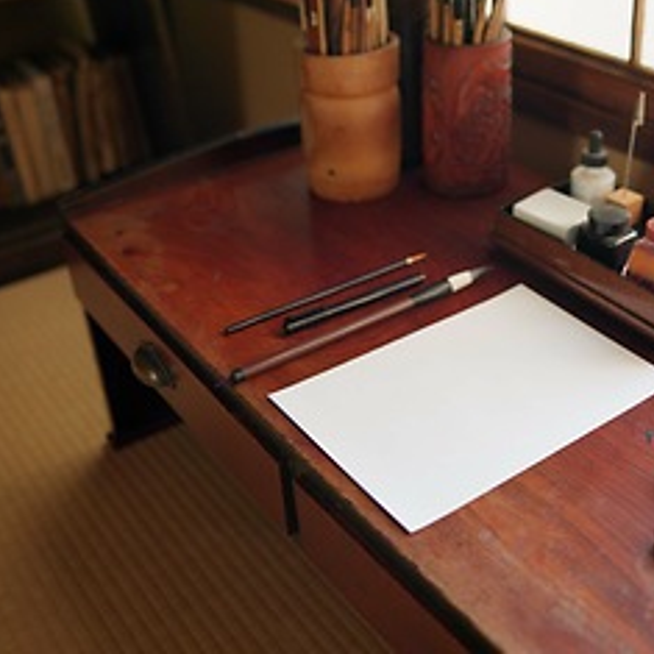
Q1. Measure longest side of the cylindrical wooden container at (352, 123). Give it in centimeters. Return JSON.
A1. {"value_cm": 13.2}

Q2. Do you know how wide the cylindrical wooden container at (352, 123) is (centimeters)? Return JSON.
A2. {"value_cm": 8.7}

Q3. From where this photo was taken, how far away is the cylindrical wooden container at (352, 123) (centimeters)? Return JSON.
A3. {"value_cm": 112.6}

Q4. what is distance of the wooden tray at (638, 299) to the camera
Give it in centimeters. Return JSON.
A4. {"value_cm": 96.3}

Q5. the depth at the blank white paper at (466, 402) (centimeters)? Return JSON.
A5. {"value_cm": 90.8}

